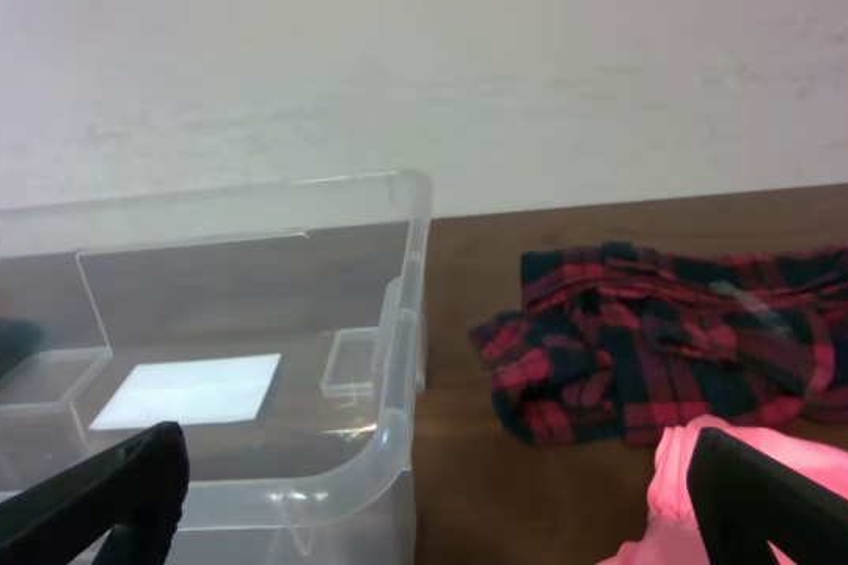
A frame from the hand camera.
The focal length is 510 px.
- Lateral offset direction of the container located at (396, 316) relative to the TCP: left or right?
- Left.
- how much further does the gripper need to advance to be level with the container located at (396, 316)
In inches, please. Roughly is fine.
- Roughly 5 in.
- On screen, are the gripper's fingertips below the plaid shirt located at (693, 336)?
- Yes.
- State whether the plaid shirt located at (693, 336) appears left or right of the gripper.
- Right.
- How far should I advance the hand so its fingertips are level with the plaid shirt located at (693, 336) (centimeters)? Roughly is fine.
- Roughly 19 cm.
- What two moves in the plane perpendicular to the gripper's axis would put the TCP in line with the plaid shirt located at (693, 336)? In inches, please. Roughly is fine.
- Right: 6 in, down: 3 in.
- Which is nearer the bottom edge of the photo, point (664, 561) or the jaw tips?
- Point (664, 561).
